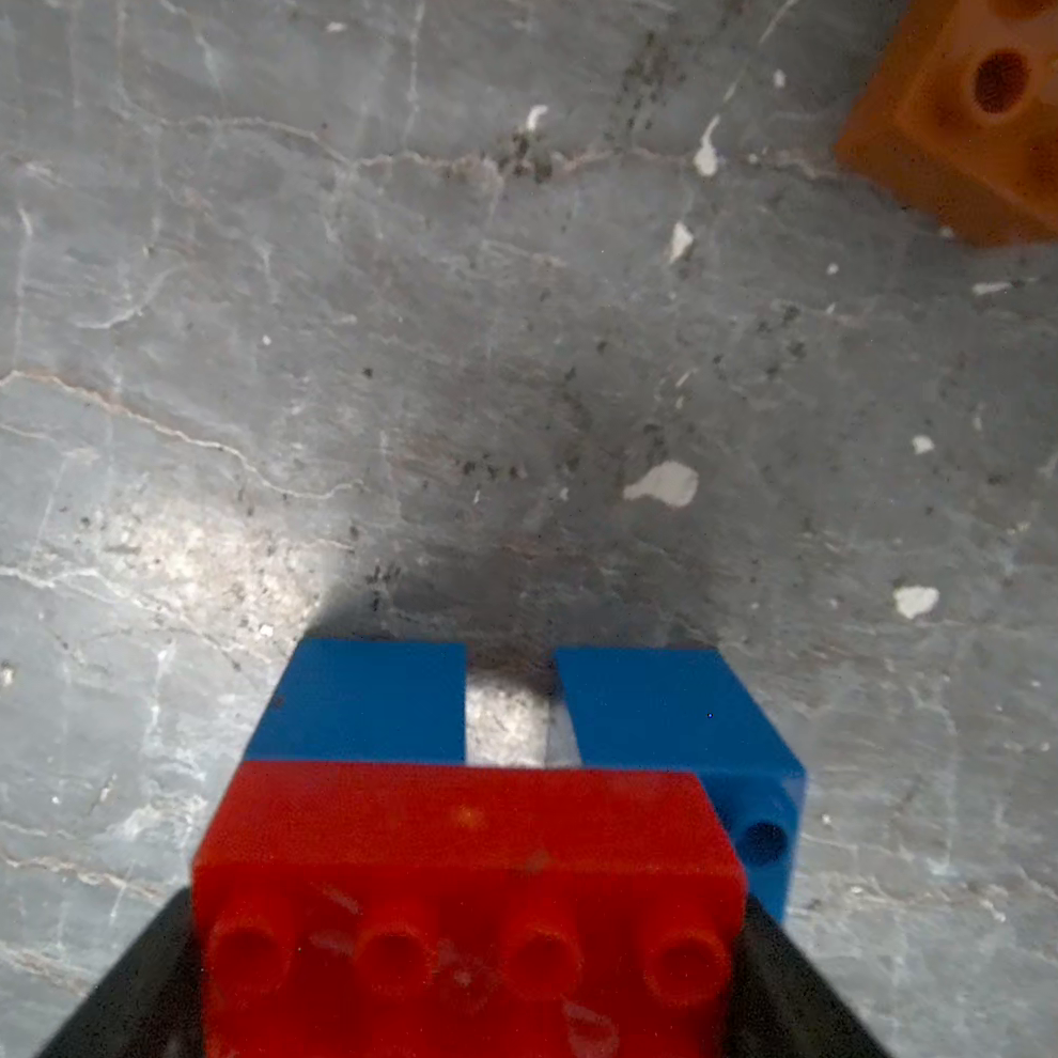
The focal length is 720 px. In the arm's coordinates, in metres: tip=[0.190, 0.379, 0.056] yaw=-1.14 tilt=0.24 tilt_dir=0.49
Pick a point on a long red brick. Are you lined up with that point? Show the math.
Long red brick: pixel (464, 839)
Where the gripper would land: (475, 924)
Gap right in the picture ≈ -0.001 m
Gap up in the picture ≈ 0.017 m
Picture right, in the arm's axes = (cos(yaw), sin(yaw)) = (cos(-1.14), sin(-1.14)) = (0.418, -0.909)
Picture up, in the arm's axes = (-sin(yaw), cos(yaw)) = (0.909, 0.418)
Move = gap right × picture right + gap up × picture up = -0.001 × (0.418, -0.909) + 0.017 × (0.909, 0.418) = (0.015, 0.008) m
New position = tip + move = (0.190, 0.379) + (0.015, 0.008) = (0.205, 0.387) m
Distance to move = √(0.015² + 0.008²) = 0.017 m
Lined up (within 0.02 m)? 0.017 < 0.02, so yes
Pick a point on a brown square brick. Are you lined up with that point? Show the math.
Brown square brick: pixel (1038, 59)
Where the gripper would land: (475, 924)
Gap right in the picture ≈ 0.072 m
Gap up in the picture ≈ 0.103 m
Picture right, in the arm's axes = (cos(yaw), sin(yaw)) = (cos(-1.14), sin(-1.14)) = (0.418, -0.909)
Picture up, in the arm's axes = (-sin(yaw), cos(yaw)) = (0.909, 0.418)
Move = gap right × picture right + gap up × picture up = 0.072 × (0.418, -0.909) + 0.103 × (0.909, 0.418) = (0.124, -0.022) m
New position = tip + move = (0.190, 0.379) + (0.124, -0.022) = (0.314, 0.357) m
Distance to move = √(0.124² + (-0.022)²) = 0.126 m
Lined up (within 0.02 m)? 0.126 ≥ 0.02, so no
